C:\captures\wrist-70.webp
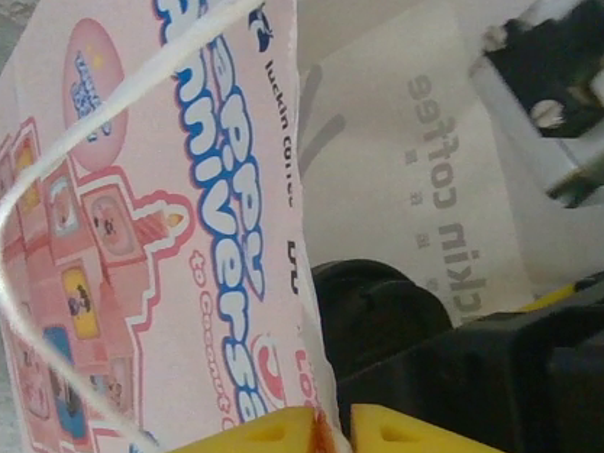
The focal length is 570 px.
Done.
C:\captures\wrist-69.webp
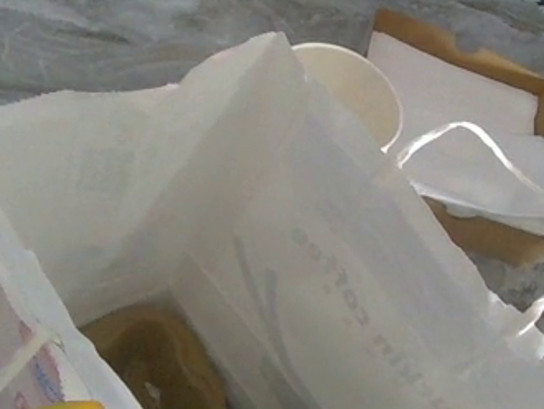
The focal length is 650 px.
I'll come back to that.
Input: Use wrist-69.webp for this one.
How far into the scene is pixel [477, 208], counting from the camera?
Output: 21.1 in
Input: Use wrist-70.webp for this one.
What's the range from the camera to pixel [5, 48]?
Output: 14.0 in
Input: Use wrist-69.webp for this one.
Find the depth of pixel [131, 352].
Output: 17.3 in
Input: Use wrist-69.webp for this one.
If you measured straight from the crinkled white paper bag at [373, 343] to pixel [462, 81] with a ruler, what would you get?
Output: 18.3 in
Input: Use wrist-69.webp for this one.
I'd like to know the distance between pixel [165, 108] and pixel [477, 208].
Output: 14.8 in
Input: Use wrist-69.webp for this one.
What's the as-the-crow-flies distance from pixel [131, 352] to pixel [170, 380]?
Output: 1.3 in
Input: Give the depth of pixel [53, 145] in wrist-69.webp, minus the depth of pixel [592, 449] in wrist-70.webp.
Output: 5.0 in
